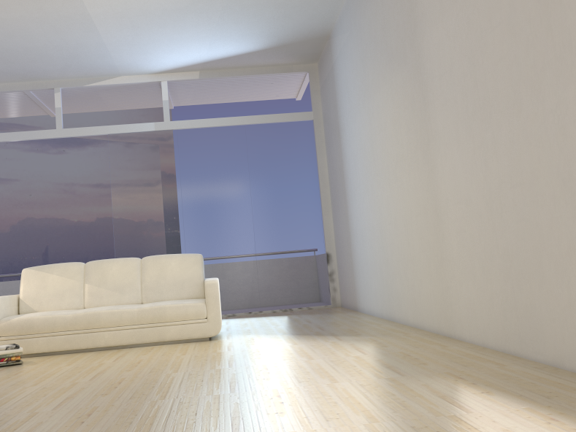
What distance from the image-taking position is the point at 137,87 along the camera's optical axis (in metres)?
9.64

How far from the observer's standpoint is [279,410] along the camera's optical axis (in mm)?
2823

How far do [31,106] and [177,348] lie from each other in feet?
20.3

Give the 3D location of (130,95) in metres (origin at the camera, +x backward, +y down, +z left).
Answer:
(-10.02, -1.89, 2.47)

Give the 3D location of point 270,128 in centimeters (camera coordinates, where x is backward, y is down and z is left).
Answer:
(-947, -128, 26)

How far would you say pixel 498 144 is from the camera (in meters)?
3.75

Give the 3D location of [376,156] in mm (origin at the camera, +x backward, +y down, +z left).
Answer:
(-6558, -601, -889)

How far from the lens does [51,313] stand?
5.94 m

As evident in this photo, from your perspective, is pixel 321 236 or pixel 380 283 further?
pixel 321 236

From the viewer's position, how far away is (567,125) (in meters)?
3.02

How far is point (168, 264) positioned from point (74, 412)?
11.7 feet

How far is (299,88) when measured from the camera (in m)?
10.6

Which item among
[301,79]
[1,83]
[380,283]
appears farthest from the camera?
[301,79]

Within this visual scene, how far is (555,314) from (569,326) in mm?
125

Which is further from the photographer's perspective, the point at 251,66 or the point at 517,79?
the point at 251,66

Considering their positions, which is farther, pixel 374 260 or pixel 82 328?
pixel 374 260

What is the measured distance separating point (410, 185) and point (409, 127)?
1.62ft

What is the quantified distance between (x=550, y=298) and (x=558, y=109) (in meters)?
0.94

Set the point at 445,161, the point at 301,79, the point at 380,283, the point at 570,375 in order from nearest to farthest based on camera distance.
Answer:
the point at 570,375 → the point at 445,161 → the point at 380,283 → the point at 301,79

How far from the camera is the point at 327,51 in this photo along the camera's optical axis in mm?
8697

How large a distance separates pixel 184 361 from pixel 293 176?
508cm

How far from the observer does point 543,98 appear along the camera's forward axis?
3206mm

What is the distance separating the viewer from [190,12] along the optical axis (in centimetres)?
727
